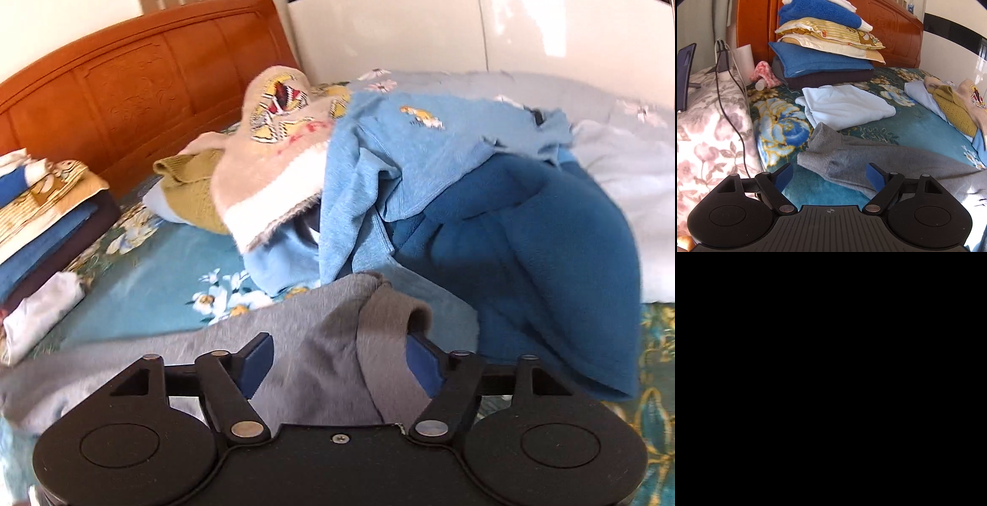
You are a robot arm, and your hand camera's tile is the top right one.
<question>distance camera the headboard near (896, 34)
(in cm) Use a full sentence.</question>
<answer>From the lens, the headboard near (896, 34) is about 86 cm away.</answer>
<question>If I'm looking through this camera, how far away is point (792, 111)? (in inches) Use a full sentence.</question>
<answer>From the viewpoint of this photo, point (792, 111) is 14 in away.</answer>
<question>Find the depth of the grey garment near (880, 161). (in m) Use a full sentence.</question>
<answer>The grey garment near (880, 161) is at a depth of 0.24 m.</answer>
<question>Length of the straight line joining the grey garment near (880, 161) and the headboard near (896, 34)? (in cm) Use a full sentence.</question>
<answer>In the real scene, the grey garment near (880, 161) and the headboard near (896, 34) are separated by 111 cm, point to point.</answer>
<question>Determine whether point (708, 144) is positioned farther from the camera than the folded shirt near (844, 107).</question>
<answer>no</answer>
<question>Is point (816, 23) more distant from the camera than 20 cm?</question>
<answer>yes</answer>
